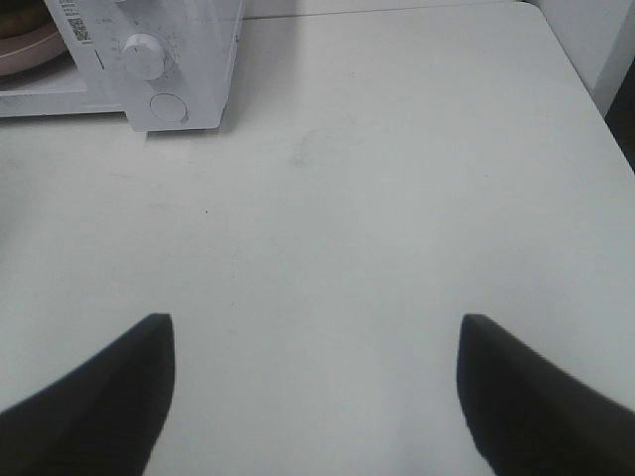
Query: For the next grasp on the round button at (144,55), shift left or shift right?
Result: left
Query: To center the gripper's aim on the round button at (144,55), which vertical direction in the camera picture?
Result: up
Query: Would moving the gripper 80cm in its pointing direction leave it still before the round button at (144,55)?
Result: no
